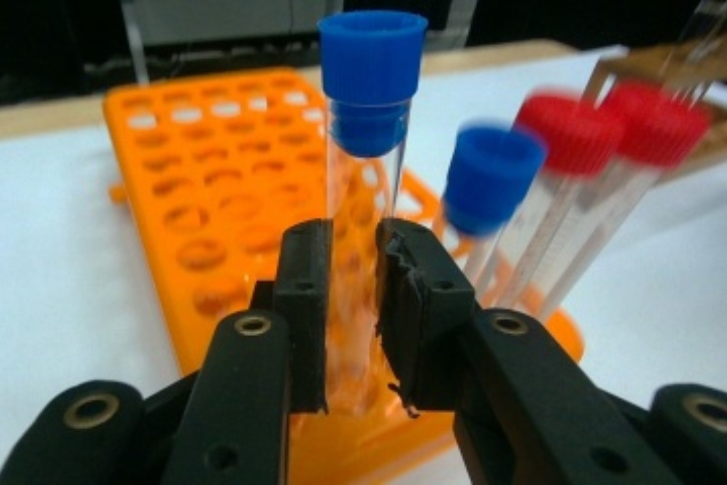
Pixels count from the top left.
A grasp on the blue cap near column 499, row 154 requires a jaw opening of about 15mm.
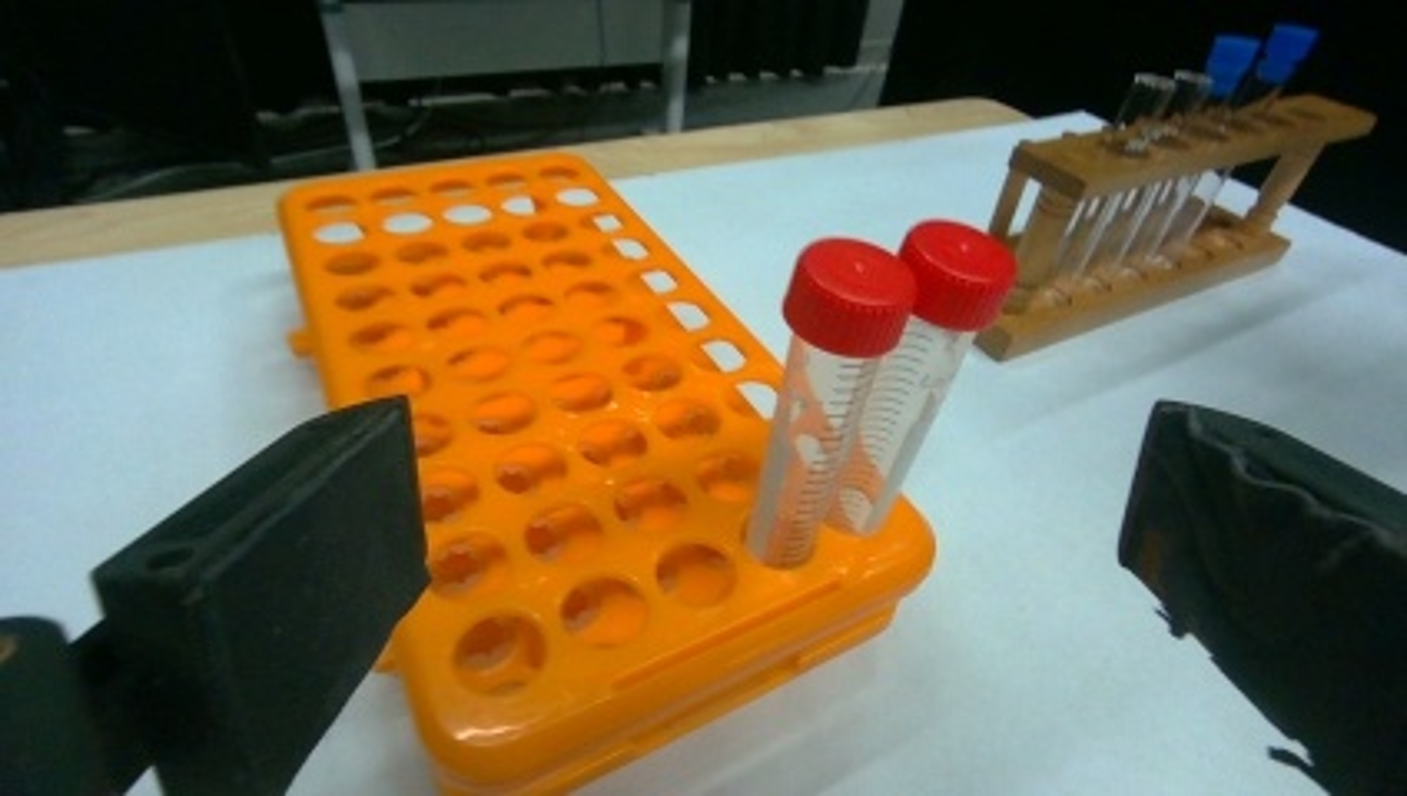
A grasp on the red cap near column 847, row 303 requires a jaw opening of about 19mm.
